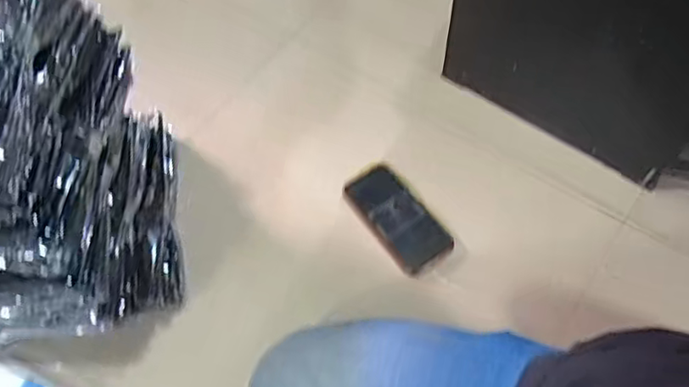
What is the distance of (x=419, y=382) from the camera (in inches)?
20.38

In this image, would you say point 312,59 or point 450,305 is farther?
point 312,59

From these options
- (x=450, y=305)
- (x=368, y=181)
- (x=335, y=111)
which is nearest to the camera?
(x=450, y=305)

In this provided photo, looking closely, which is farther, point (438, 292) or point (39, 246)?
point (438, 292)

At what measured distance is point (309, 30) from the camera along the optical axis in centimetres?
100.1

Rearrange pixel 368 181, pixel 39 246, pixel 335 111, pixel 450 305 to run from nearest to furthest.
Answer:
pixel 39 246
pixel 450 305
pixel 368 181
pixel 335 111

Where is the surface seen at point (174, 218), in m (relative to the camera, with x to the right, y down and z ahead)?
(-0.246, 0.036, 0.878)

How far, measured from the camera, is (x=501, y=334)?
0.526 m

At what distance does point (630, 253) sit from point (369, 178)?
0.366m

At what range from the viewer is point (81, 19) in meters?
0.656

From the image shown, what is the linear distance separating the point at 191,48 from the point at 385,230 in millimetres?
491

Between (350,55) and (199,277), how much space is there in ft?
1.408

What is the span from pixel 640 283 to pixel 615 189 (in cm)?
14.9

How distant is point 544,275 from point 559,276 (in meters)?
0.020

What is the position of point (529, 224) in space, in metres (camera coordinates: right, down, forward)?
(0.259, 0.043, 0.852)

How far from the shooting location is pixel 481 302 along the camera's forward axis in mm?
789

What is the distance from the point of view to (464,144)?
0.926 meters

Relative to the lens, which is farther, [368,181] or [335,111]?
[335,111]

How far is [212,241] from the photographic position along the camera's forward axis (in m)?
0.897

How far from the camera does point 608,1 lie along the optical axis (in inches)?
30.29

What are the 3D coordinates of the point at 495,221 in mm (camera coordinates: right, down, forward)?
(212, 40, 855)

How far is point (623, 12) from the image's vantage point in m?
0.771

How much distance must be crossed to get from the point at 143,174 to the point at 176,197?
94 mm
